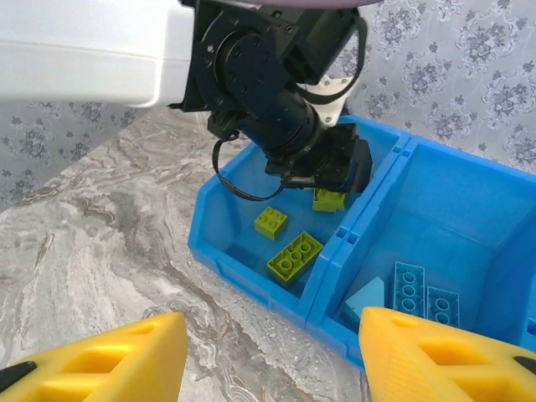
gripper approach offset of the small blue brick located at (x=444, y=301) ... 189 millimetres
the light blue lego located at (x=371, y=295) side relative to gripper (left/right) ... right
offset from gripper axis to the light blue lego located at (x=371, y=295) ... right by 104 millimetres / down by 156 millimetres
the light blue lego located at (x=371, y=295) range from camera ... 332 millimetres
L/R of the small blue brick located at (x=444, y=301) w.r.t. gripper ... right
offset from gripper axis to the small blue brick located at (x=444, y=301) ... right by 180 millimetres / down by 165 millimetres
